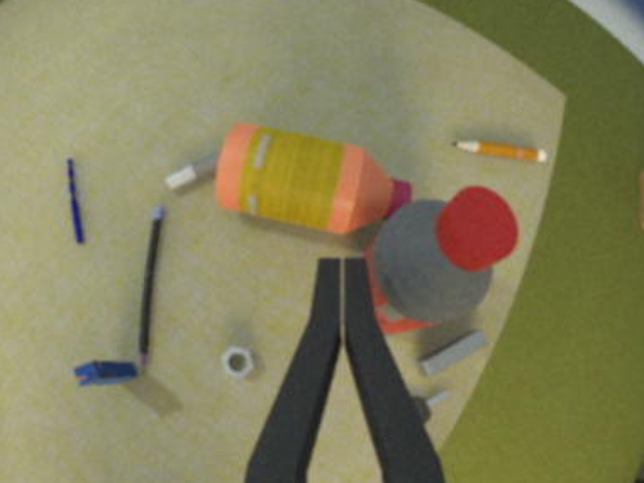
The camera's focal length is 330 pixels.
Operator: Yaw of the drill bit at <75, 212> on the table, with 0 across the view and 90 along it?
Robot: 61°.
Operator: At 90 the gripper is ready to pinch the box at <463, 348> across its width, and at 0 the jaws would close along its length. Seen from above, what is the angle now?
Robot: 22°.
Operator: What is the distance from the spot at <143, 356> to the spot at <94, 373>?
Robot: 5 cm.
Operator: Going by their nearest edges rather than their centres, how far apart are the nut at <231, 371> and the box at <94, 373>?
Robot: 7 cm.
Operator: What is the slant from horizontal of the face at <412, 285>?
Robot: 57°.
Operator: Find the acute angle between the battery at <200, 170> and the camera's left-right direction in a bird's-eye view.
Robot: 31°.
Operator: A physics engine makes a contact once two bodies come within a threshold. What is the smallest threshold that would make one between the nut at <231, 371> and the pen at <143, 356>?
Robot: 5 cm.
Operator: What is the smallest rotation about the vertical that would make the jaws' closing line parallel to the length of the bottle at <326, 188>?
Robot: 10°.
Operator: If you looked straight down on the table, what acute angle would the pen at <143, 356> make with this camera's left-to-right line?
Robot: 89°.
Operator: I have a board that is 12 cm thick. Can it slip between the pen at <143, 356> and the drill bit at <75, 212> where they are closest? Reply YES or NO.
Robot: NO.
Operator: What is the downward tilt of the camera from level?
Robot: 69°.
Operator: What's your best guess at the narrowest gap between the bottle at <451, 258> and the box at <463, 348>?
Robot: 2 cm.
